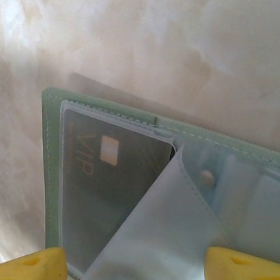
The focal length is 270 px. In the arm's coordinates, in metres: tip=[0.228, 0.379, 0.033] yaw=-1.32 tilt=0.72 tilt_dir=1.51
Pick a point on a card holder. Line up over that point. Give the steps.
Card holder: at (53, 168)
Spot straight below the gripper: (156, 245)
Error right in the picture ≈ -0.061 m
Error up in the picture ≈ 0.020 m
Picture right, in the arm's axes = (cos(yaw), sin(yaw)) = (cos(-1.32), sin(-1.32)) = (0.248, -0.969)
Picture up, in the arm's axes = (-sin(yaw), cos(yaw)) = (0.969, 0.248)
Move = error right · picture right + error up · picture up = -0.061 · (0.248, -0.969) + 0.020 · (0.969, 0.248) = (0.004, 0.064) m
Goal = tip + move = (0.228, 0.379) + (0.004, 0.064) = (0.232, 0.443) m
Distance to move = √(0.004² + 0.064²) = 0.064 m
Already lined up (within 0.02 m)? 0.064 ≥ 0.02, so no
